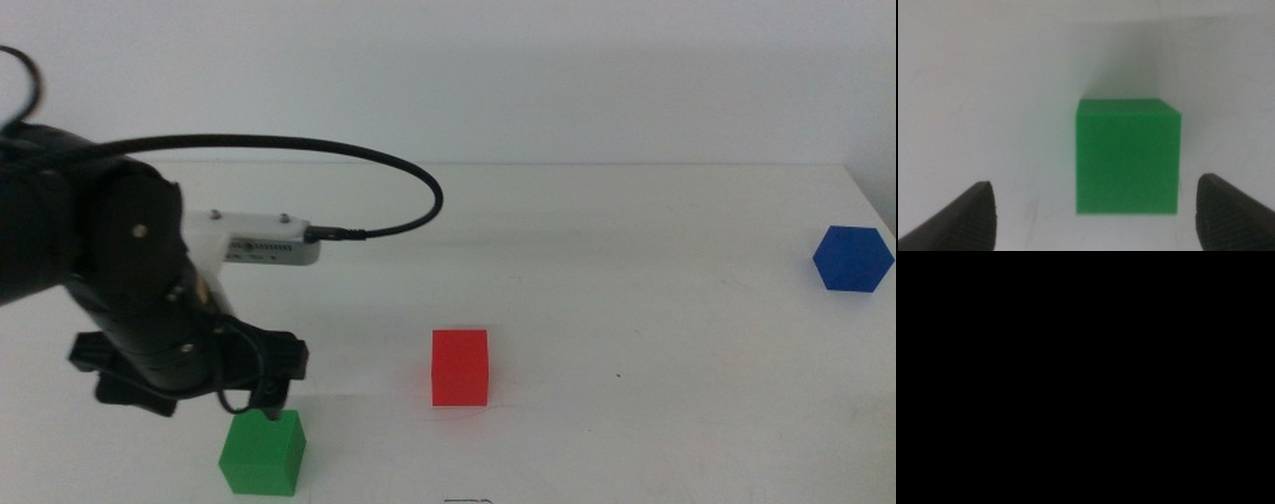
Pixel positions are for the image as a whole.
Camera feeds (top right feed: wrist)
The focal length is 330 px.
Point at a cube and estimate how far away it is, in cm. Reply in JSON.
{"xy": [1126, 156], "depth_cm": 15.4}
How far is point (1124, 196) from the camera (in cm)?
15.8
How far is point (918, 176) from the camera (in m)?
0.207
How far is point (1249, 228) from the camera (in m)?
0.085
